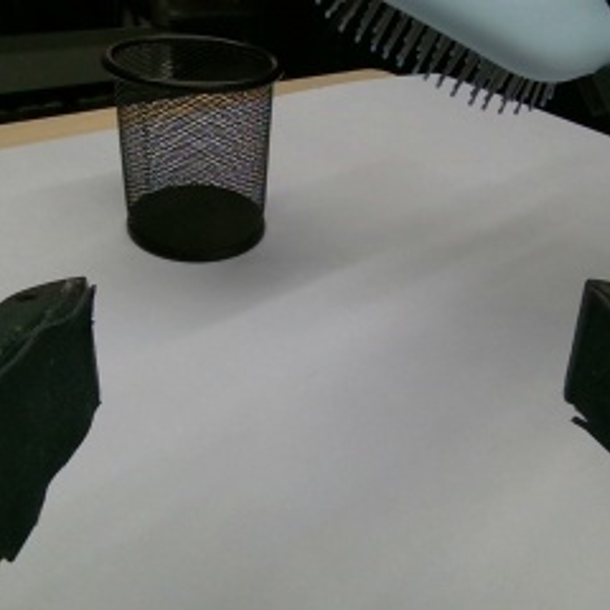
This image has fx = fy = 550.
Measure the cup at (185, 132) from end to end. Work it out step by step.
True size ≈ 12.5 cm
Edge pixels: (176, 257), (192, 37)
Size in the image = √((192 − 176)² + (257 − 37)²) = 221 px
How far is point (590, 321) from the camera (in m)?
0.089
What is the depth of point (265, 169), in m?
0.309
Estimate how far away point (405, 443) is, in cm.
22.4
